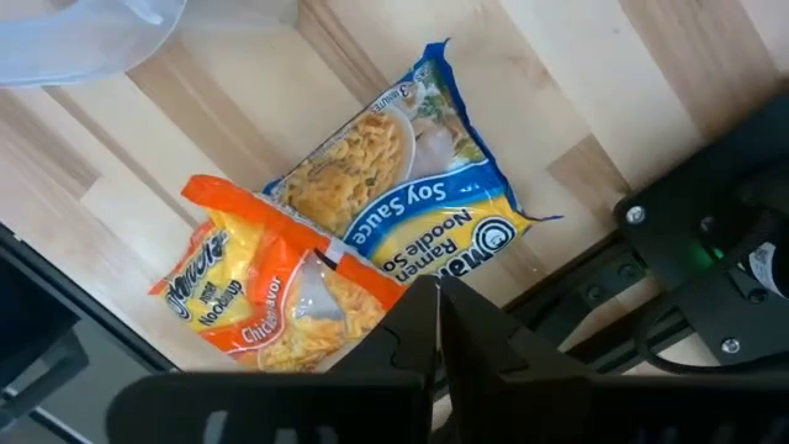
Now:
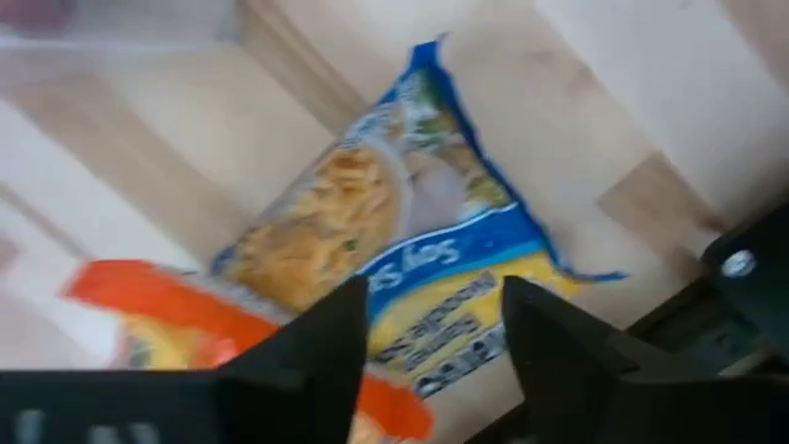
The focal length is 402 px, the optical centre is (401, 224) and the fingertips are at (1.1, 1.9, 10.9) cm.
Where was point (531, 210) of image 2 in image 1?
[498, 165]
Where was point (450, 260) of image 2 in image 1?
[440, 198]
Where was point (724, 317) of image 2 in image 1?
[626, 252]
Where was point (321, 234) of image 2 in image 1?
[349, 173]
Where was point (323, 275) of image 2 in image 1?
[348, 202]
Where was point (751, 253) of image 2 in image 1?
[642, 208]
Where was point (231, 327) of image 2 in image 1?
[284, 230]
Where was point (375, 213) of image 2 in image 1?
[389, 160]
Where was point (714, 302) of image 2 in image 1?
[621, 245]
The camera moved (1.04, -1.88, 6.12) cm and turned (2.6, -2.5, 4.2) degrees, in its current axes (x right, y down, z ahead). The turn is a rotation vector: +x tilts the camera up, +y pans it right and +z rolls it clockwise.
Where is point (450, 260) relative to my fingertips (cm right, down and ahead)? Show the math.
In image 1: (440, 198)
Lens distortion: small
Corrected for the turn = (440, 198) rotated by (-2.6, 2.5, -4.2) degrees = (456, 213)
Disparity in y = 213 - 260 = -47 px
Pixels from centre = 213 - 224 = -11 px
Depth = (focal length * move down - pixels from centre * move ahead) / disparity = (402 * (-1.88) - (-11) * 6.12) / (-47) = (-755.76 - (-67.32)) / (-47) = -688.44 / (-47) = 14.6 cm
Right of the camera = (x - centre x) * depth / focal length = (450 - 401) * 14.6 / 402 = 1.8 cm
Down from the camera = (y - centre y) * depth / focal length = (260 - 224) * 14.6 / 402 = 1.3 cm
From the fingertips = (right, down, depth) - fingertips = (1.8, 1.3, 14.6) - (1.1, 1.9, 10.9) = (0.7, -0.6, 3.7) cm
Would the fingertips close on that exact spot? no
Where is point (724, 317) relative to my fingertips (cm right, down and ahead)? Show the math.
In image 1: (626, 252)
Lens distortion: small
Corrected for the turn = (626, 252) rotated by (-2.6, 2.5, -4.2) degrees = (653, 254)
Disparity in x = 653 - 724 = -71 px
Pixels from centre = 653 - 401 = 252 px
Depth = (focal length * move right - pixels from centre * move ahead) / disparity = (402 * 1.04 - 252 * 6.12) / (-71) = (418.08 - 1542.24) / (-71) = -1124.16 / (-71) = 15.8 cm
Right of the camera ~ 12.9 cm
Down from the camera ~ 3.7 cm
From the fingertips = (right, down, depth) - fingertips = (12.9, 3.7, 15.8) - (1.1, 1.9, 10.9) = (11.8, 1.8, 4.9) cm
Would the fingertips close on that exact spot? no
